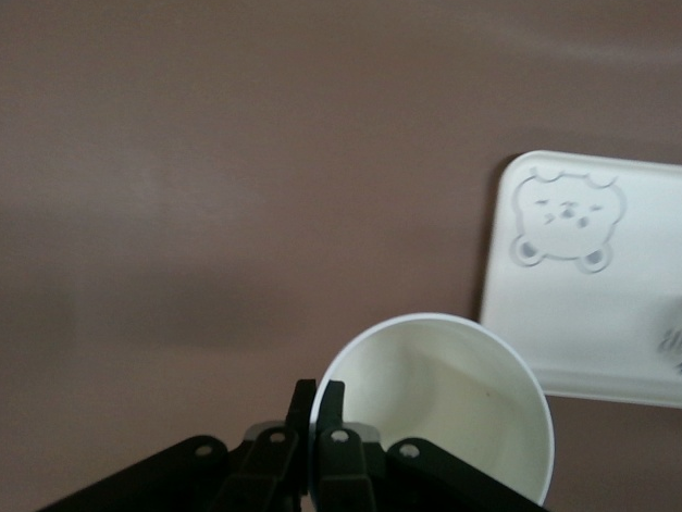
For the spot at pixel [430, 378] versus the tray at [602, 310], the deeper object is the tray at [602, 310].
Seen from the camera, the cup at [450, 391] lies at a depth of 0.20 m.
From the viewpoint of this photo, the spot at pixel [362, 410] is 0.21 m away.
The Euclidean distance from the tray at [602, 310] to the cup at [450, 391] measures 0.28 m.
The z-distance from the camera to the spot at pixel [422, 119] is 0.38 m.
